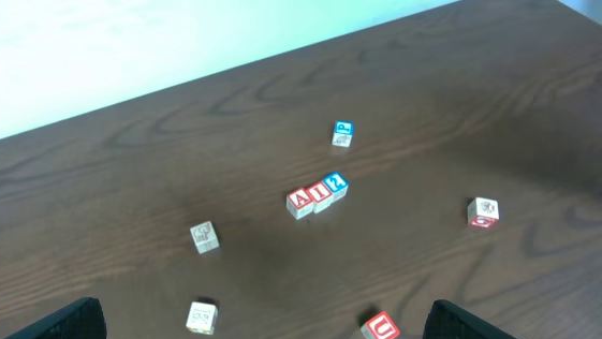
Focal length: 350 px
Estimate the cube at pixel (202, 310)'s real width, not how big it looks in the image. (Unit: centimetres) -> I'd put it at 3.5 centimetres.
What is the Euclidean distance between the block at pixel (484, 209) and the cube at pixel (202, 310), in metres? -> Best guess: 0.415 metres.
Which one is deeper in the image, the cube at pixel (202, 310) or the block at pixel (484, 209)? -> That would be the block.
